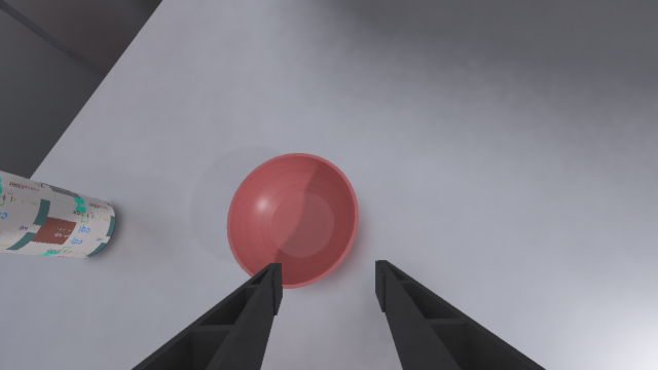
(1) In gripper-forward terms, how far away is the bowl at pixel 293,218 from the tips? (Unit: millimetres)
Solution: 147 millimetres
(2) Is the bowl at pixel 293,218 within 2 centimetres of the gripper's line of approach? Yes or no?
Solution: No
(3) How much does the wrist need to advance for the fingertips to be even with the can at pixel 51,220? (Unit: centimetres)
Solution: 12.9 centimetres
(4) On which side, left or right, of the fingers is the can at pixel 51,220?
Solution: Left
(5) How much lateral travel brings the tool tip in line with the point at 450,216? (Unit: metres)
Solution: 0.109 metres to the right
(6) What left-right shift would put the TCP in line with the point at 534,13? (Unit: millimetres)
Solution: 216 millimetres to the right
